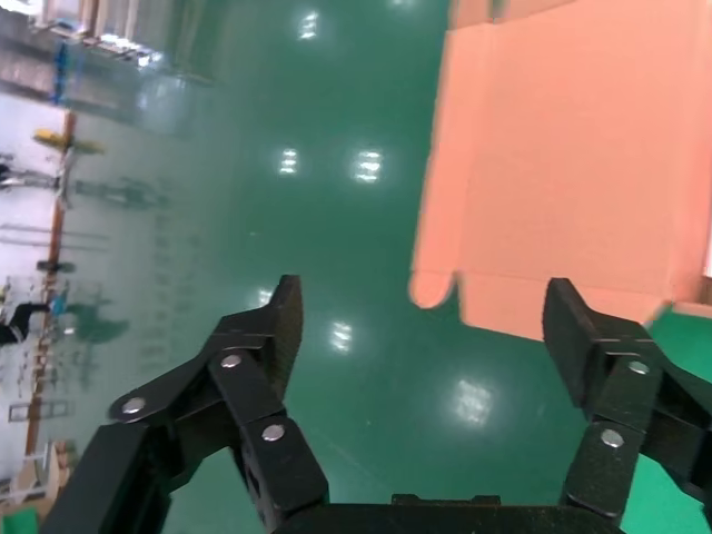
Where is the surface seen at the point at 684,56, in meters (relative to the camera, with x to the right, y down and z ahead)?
(0.231, -0.149, 0.321)

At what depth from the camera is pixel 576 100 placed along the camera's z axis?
38.2 cm

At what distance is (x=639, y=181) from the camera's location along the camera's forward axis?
1.111 feet

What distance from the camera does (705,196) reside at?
0.315 meters

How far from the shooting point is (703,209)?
12.44 inches

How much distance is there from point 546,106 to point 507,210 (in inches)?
3.71

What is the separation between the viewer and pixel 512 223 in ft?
1.367

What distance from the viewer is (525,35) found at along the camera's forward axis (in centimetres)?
42.5

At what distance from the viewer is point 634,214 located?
0.339m

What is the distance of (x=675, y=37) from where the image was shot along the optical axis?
325 mm

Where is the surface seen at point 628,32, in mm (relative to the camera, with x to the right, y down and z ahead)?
(207, -179, 352)

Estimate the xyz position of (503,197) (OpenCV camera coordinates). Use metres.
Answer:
(0.133, -0.063, 0.426)

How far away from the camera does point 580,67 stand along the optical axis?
1.252 feet
